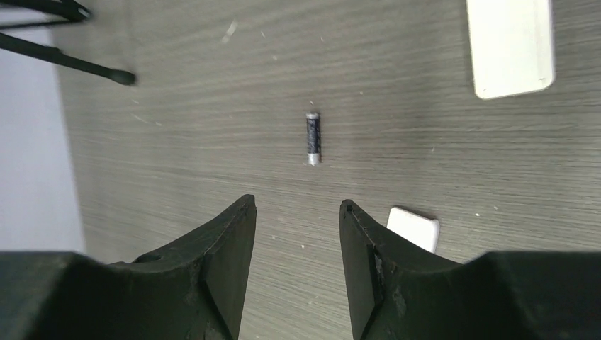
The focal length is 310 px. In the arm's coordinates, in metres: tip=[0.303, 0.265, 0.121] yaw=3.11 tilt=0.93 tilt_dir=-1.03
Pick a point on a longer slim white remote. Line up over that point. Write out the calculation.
Longer slim white remote: at (510, 46)
Going straight down, the gripper lands at: (378, 177)
Gap right in the picture ≈ 0.078 m
Gap up in the picture ≈ 0.081 m
Picture right, in the arm's axes = (cos(yaw), sin(yaw)) = (cos(3.11), sin(3.11)) = (-1.000, 0.032)
Picture up, in the arm's axes = (-sin(yaw), cos(yaw)) = (-0.032, -1.000)
Move = gap right × picture right + gap up × picture up = 0.078 × (-1.000, 0.032) + 0.081 × (-0.032, -1.000) = (-0.081, -0.079) m
Target = tip + move = (0.303, 0.265) + (-0.081, -0.079) = (0.222, 0.186) m
Distance to move = √((-0.081)² + (-0.079)²) = 0.113 m
Lined up before the move (within 0.02 m)? 0.113 ≥ 0.02, so no
